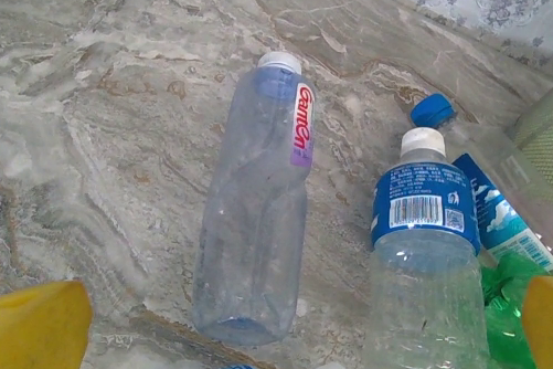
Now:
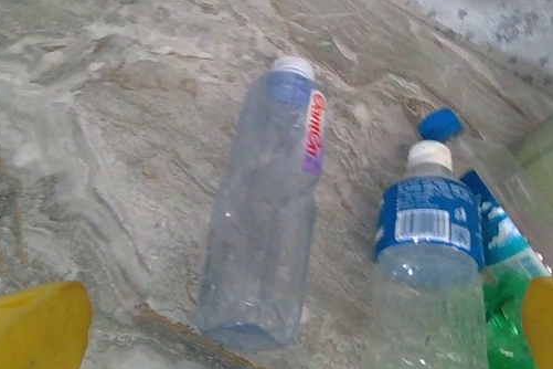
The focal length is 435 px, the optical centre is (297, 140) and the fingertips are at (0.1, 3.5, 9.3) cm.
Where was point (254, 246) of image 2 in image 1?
[247, 242]
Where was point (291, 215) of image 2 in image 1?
[282, 209]
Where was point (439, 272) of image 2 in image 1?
[435, 257]
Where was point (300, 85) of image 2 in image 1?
[286, 80]
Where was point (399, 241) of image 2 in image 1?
[393, 229]
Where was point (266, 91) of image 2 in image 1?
[253, 87]
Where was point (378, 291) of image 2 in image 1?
[375, 279]
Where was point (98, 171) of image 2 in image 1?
[90, 177]
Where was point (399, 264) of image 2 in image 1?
[394, 252]
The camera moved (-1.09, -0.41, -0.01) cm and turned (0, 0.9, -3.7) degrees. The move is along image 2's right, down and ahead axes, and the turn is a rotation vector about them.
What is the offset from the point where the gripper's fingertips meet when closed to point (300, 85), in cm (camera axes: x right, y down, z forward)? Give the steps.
Same point in image 1: (286, 80)
Lens distortion: small
With the camera's turn undone = (286, 80) rotated by (0, -0.9, 3.7) degrees = (283, 79)
Shift in x = 283 - 300 = -17 px
Pixels from centre = 283 - 297 = -14 px
Depth = (focal length * move right - pixels from centre * move ahead) / shift = (435 * (-1.09) - (-14) * (-0.01)) / (-17) = (-474.15 - 0.14) / (-17) = -474.29 / (-17) = 27.9 cm
Right of the camera = (x - centre x) * depth / focal length = (300 - 297) * 27.9 / 435 = 0.2 cm
Down from the camera = (y - centre y) * depth / focal length = (85 - 140) * 27.9 / 435 = -3.5 cm
From the fingertips = (right, down, depth) - fingertips = (0.2, -3.5, 27.9) - (0.1, 3.5, 9.3) = (0.1, -7.0, 18.6) cm
Is that point where the fingertips would close? no
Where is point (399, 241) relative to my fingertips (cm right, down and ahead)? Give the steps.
Same point in image 1: (393, 229)
Lens distortion: small
With the camera's turn undone = (393, 229) rotated by (0, -0.9, 3.7) degrees = (380, 234)
Shift in x = 380 - 399 = -19 px
Pixels from centre = 380 - 297 = 83 px
Depth = (focal length * move right - pixels from centre * move ahead) / shift = (435 * (-1.09) - 83 * (-0.01)) / (-19) = (-474.15 - (-0.83)) / (-19) = -473.32 / (-19) = 24.9 cm
Right of the camera = (x - centre x) * depth / focal length = (399 - 297) * 24.9 / 435 = 5.8 cm
Down from the camera = (y - centre y) * depth / focal length = (241 - 140) * 24.9 / 435 = 5.8 cm
From the fingertips = (right, down, depth) - fingertips = (5.8, 5.8, 24.9) - (0.1, 3.5, 9.3) = (5.7, 2.3, 15.6) cm
Is that point where the fingertips would close? no
